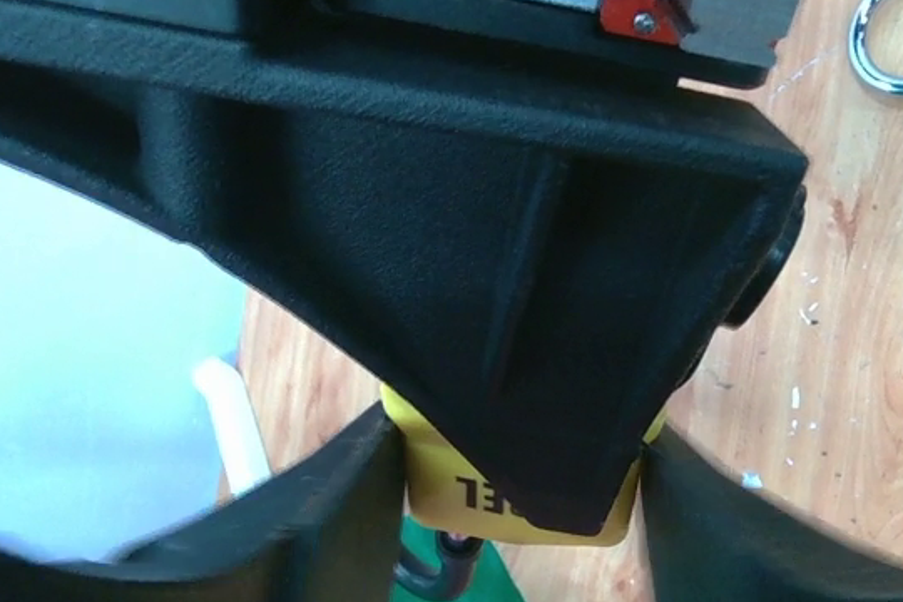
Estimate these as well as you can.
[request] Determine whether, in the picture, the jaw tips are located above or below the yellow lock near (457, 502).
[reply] Above.
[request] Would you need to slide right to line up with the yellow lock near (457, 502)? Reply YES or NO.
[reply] NO.
